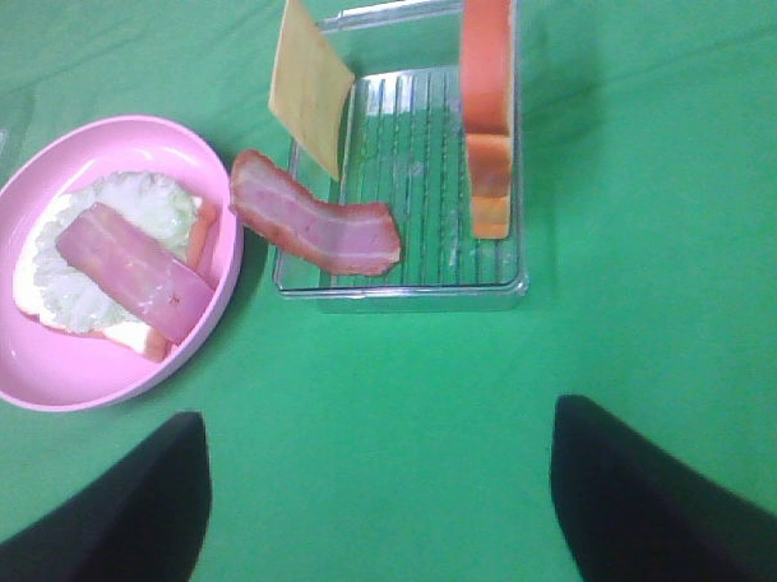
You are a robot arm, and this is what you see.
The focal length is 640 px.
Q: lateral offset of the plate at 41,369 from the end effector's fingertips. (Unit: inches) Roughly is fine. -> left by 8 inches
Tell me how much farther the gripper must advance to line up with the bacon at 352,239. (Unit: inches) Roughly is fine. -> about 11 inches
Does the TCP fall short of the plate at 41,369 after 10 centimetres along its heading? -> yes
